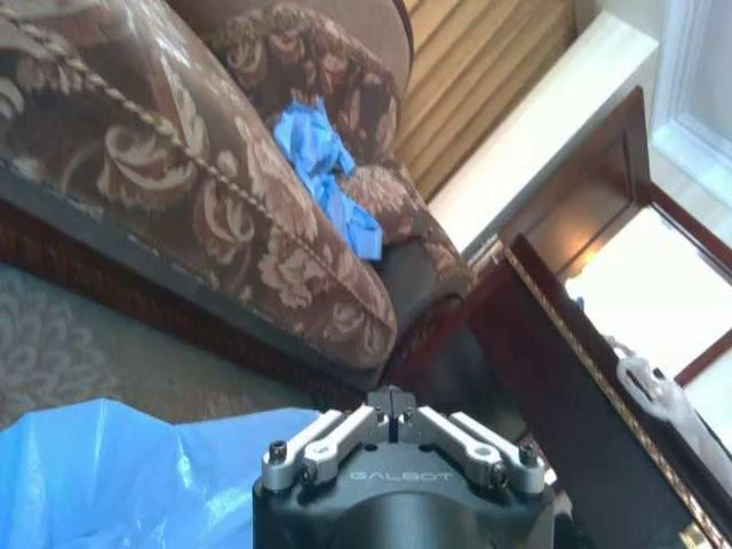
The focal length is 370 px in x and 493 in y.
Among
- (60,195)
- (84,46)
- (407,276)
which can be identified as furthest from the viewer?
(407,276)

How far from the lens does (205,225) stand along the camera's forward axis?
0.711 meters

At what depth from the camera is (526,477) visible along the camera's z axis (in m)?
0.135

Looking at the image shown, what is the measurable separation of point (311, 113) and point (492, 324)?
84.8 centimetres

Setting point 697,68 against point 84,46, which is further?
point 697,68

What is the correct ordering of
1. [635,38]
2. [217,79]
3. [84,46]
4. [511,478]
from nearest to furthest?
[511,478]
[84,46]
[217,79]
[635,38]

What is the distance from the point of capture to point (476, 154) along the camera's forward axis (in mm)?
2843

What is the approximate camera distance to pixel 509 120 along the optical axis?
8.994 ft

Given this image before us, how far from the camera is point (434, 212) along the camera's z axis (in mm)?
2973

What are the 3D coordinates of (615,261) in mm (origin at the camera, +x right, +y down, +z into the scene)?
(1890, -93, 2869)

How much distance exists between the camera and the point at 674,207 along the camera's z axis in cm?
264.1

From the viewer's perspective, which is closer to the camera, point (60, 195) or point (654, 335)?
point (60, 195)

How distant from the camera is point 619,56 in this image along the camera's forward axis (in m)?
2.365

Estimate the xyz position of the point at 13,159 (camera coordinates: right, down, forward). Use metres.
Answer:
(-0.506, -0.124, 0.517)

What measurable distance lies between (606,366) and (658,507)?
0.160 meters

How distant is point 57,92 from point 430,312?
115.5 cm

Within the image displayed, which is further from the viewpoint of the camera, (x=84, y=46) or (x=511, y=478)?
(x=84, y=46)

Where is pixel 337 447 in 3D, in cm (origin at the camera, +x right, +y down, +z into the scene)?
(-1.3, 5.0, 14.3)

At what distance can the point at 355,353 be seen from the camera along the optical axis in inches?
46.15

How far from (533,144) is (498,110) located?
2.590 ft

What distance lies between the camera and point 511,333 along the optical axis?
2.297ft

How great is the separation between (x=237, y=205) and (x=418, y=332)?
2.765ft

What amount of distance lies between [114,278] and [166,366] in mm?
251
